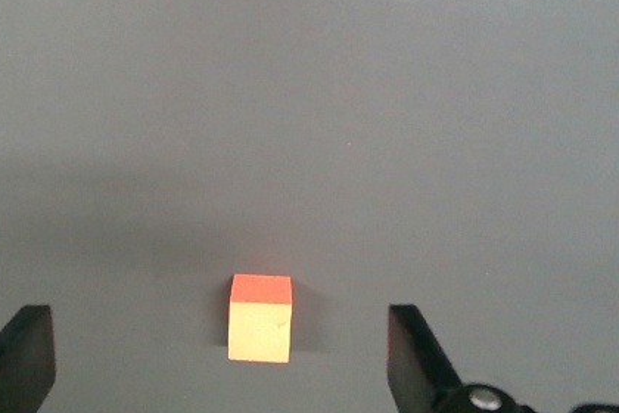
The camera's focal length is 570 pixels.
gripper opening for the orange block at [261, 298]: 58 mm
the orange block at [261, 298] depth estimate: 558 mm
